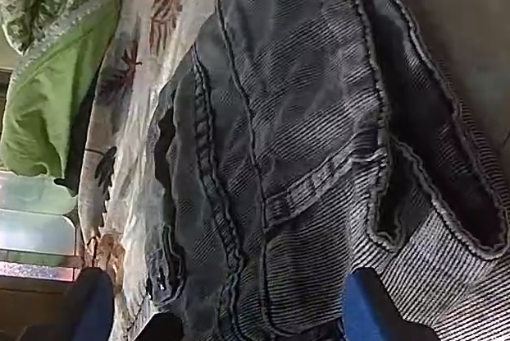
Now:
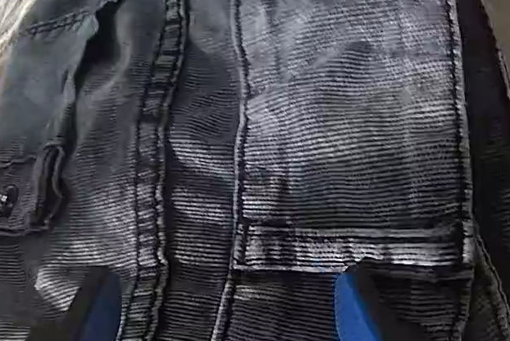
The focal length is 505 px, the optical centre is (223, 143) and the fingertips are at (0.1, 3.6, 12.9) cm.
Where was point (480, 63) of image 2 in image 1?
[397, 35]
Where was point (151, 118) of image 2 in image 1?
[206, 171]
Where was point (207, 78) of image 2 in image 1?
[230, 121]
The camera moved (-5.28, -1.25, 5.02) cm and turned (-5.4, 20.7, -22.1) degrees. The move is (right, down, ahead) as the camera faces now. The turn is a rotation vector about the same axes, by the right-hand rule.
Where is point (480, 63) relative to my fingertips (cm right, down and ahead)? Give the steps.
In image 1: (397, 35)
Lens distortion: noticeable, but triangulation still works here
Without the rotation = (397, 35) rotated by (5.4, -20.7, 22.1) degrees = (249, 31)
Shift in x = 249 - 480 = -231 px
Pixels from centre = 249 - 223 = 26 px
Depth = (focal length × move right - pixels from centre × move ahead) / shift = (505 × (-5.28) - 26 × 5.02) / (-231) = (-2666.4 - 130.52) / (-231) = -2796.92 / (-231) = 12.1 cm
Right of the camera ≈ 6.8 cm
Down from the camera ≈ -2.1 cm
From the fingertips = (right, down, depth) - fingertips = (6.8, -2.1, 12.1) - (0.1, 3.6, 12.9) = (6.7, -5.7, -0.8) cm
Would the fingertips close on that exact spot? no
